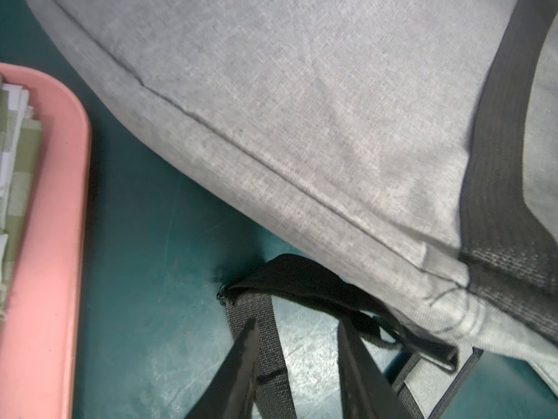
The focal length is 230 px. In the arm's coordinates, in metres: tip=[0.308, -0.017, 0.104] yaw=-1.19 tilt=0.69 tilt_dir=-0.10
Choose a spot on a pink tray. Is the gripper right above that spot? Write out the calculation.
Pink tray: at (30, 381)
Spot straight below the gripper: (259, 293)
Error right in the picture ≈ -0.125 m
Error up in the picture ≈ -0.036 m
Picture right, in the arm's axes = (cos(yaw), sin(yaw)) = (cos(-1.19), sin(-1.19)) = (0.372, -0.928)
Picture up, in the arm's axes = (-sin(yaw), cos(yaw)) = (0.928, 0.372)
Move = error right * picture right + error up * picture up = -0.125 * (0.372, -0.928) + (-0.036) * (0.928, 0.372) = (-0.080, 0.103) m
New position = tip + move = (0.308, -0.017) + (-0.080, 0.103) = (0.228, 0.086) m
Length of the move = sqrt((-0.080)^2 + 0.103^2) = 0.130 m
Lined up (within 0.02 m)? 0.130 >= 0.02, so no
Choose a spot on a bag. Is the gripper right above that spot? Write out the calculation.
Bag: at (419, 136)
Spot straight below the gripper: (259, 293)
Error right in the picture ≈ 0.054 m
Error up in the picture ≈ 0.081 m
Picture right, in the arm's axes = (cos(yaw), sin(yaw)) = (cos(-1.19), sin(-1.19)) = (0.372, -0.928)
Picture up, in the arm's axes = (-sin(yaw), cos(yaw)) = (0.928, 0.372)
Move = error right * picture right + error up * picture up = 0.054 * (0.372, -0.928) + 0.081 * (0.928, 0.372) = (0.095, -0.020) m
New position = tip + move = (0.308, -0.017) + (0.095, -0.020) = (0.403, -0.037) m
Length of the move = sqrt(0.095^2 + (-0.020)^2) = 0.097 m
Lined up (within 0.02 m)? 0.097 >= 0.02, so no
